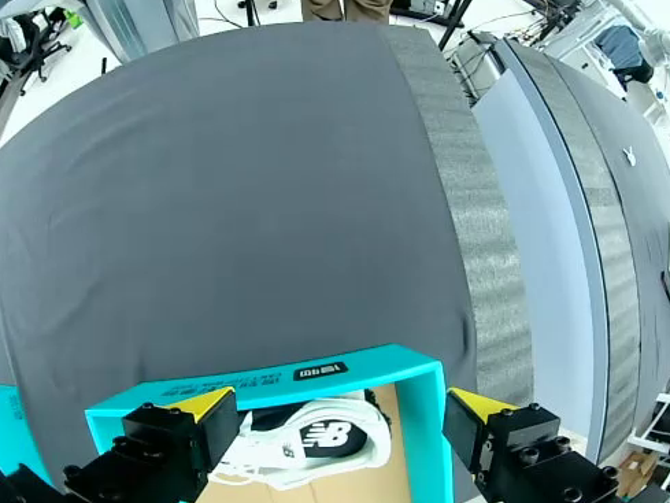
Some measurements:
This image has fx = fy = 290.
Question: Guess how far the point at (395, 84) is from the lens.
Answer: 46.3 cm

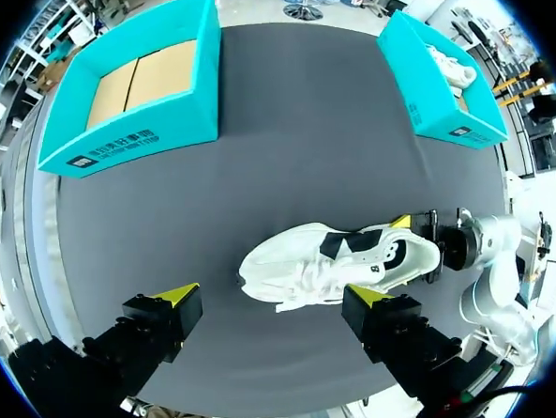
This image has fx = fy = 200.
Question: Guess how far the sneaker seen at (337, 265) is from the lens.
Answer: 23.3 cm

